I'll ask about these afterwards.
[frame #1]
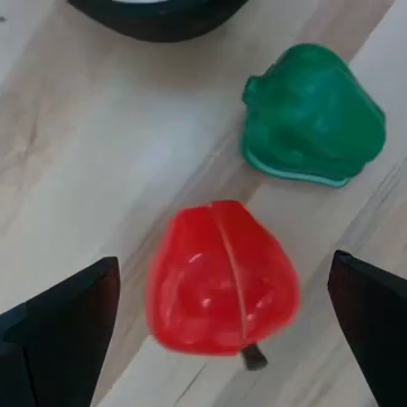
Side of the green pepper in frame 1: right.
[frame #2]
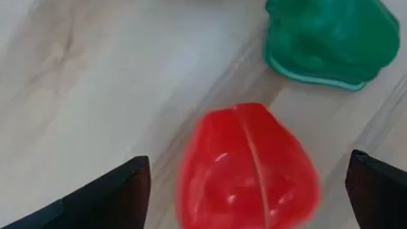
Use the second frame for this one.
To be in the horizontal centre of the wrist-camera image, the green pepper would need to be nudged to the left.
